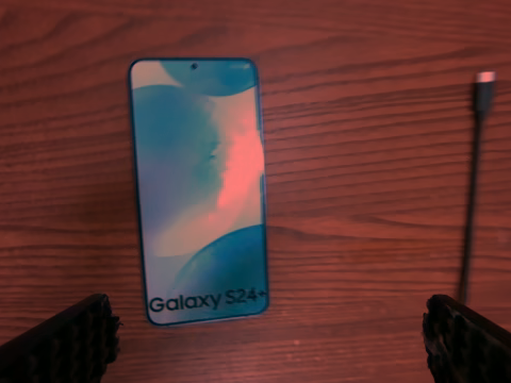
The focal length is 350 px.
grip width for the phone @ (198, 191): 0.075 metres
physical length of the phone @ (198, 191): 0.158 metres
